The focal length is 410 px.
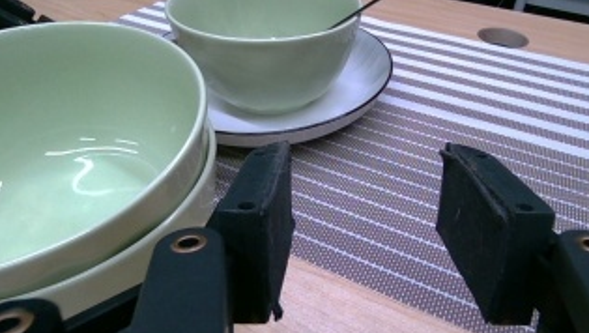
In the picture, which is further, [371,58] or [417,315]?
[371,58]

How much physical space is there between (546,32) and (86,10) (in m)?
0.49

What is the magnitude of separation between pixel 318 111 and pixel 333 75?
3.1cm

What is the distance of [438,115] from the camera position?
0.937ft

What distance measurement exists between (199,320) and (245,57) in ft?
0.60

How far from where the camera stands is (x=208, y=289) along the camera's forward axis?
0.199 ft

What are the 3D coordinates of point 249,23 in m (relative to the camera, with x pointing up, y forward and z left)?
(0.109, 0.313, 0.033)

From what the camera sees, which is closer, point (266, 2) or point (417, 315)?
point (417, 315)

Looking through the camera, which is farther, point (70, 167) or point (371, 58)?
point (371, 58)

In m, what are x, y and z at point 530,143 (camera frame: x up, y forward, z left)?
(0.016, 0.257, -0.158)

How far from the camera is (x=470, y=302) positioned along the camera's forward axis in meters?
0.17

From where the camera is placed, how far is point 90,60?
0.19m

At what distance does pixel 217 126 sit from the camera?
10.64 inches

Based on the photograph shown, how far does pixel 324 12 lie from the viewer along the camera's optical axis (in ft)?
0.95

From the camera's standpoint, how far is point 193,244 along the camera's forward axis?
0.241 feet

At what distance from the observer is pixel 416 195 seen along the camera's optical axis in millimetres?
227

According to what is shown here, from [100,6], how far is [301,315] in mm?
429

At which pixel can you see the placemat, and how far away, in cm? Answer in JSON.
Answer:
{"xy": [500, 126], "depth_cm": 27.3}
